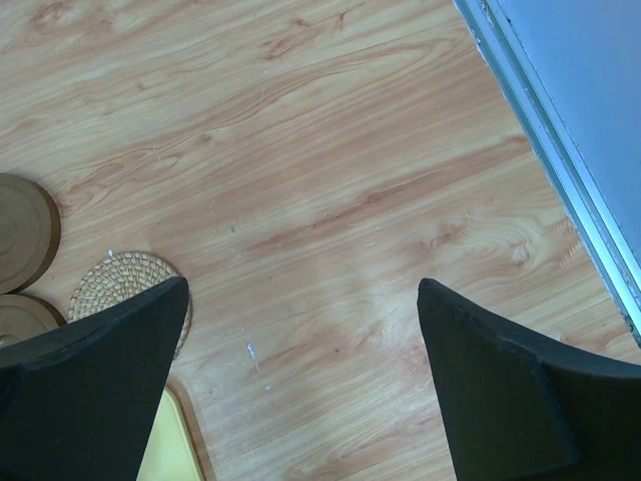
Straight-line range from the fingertips to the dark brown coaster at (x=27, y=318): 31 centimeters.
Measured along the approach axis, the fingertips are short of the round woven tan rattan coaster at (x=130, y=273) by 11 centimeters.
With respect to the gripper tips, the lateral displacement of the matte brown ringed coaster at (x=30, y=217) is 25 centimeters to the left.
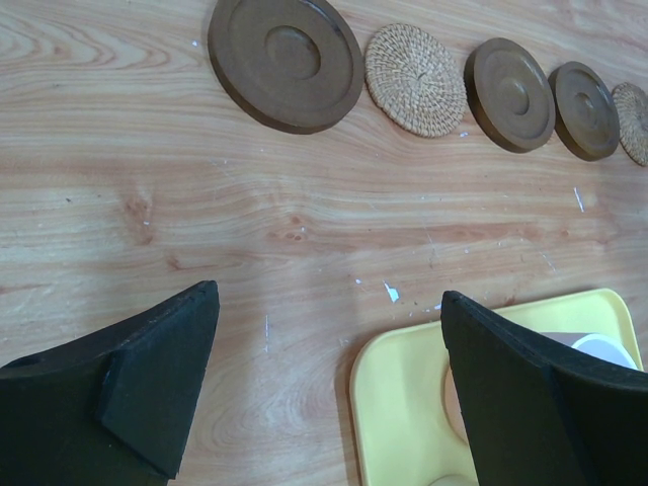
Straight-line range from the fingertips to the round woven tan rattan coaster at (x=415, y=81): 24 centimeters.
Measured along the approach axis, the fingertips are short of the matte brown ringed coaster at (x=287, y=56) by 19 centimeters.
With respect to the gripper tips, the lateral displacement of the matte brown ringed coaster at (x=287, y=56) is 3 centimeters to the left.
